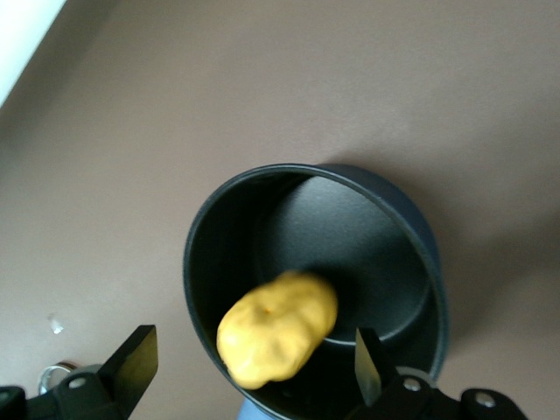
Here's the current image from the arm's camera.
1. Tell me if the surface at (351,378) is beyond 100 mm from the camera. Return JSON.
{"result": true}
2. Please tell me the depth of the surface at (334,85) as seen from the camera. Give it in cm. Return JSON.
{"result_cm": 26.0}
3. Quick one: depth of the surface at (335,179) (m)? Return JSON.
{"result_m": 0.170}
